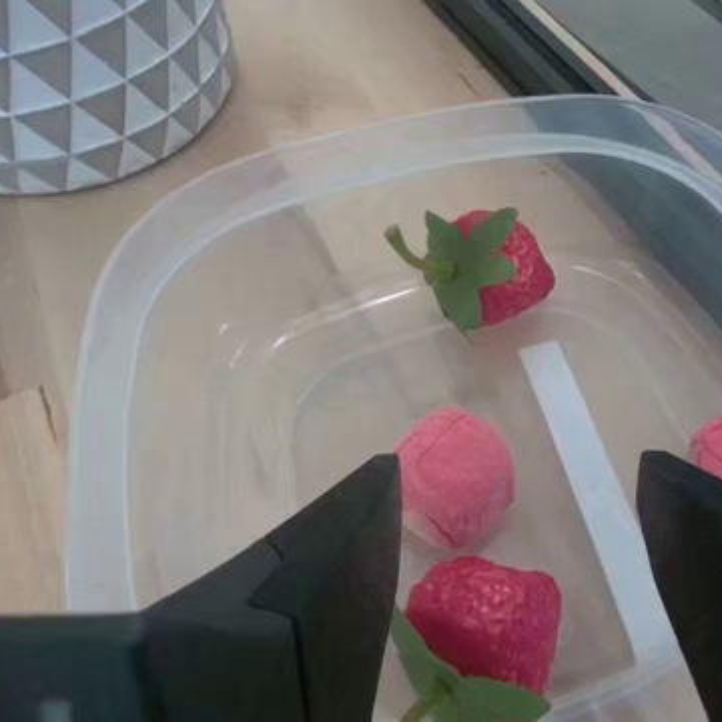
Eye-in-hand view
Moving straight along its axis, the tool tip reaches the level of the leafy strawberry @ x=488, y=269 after 6.9 centimeters.
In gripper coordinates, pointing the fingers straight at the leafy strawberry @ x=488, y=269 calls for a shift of 0.3 centimeters left and 2.0 centimeters up.
